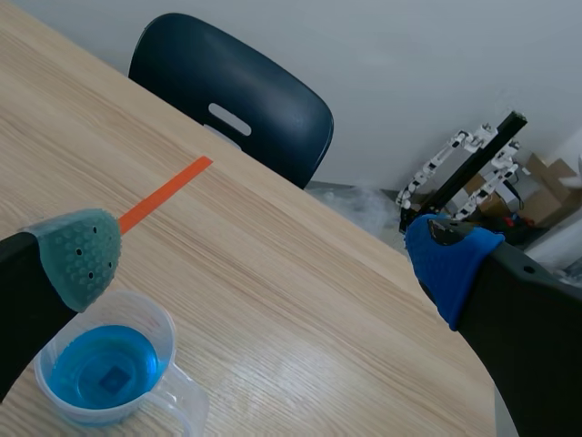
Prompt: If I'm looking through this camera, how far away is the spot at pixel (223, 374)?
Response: 0.363 metres

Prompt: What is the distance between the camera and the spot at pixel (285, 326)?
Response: 0.426 metres

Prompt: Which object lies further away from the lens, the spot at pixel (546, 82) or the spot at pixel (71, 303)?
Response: the spot at pixel (546, 82)

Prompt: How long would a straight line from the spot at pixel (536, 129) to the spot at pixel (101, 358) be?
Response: 2.164 metres

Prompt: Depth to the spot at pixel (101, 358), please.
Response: 0.310 metres

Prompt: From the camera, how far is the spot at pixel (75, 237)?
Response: 0.090 metres

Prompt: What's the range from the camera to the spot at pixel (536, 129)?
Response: 1.836 metres

